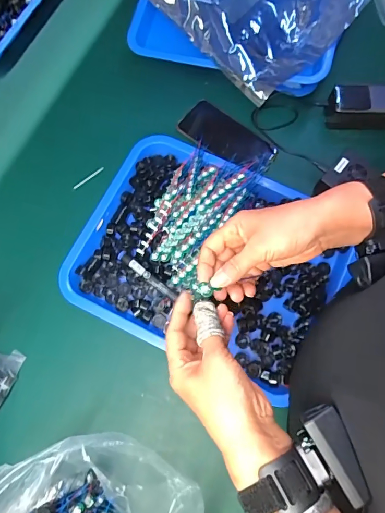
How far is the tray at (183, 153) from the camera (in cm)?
54.8
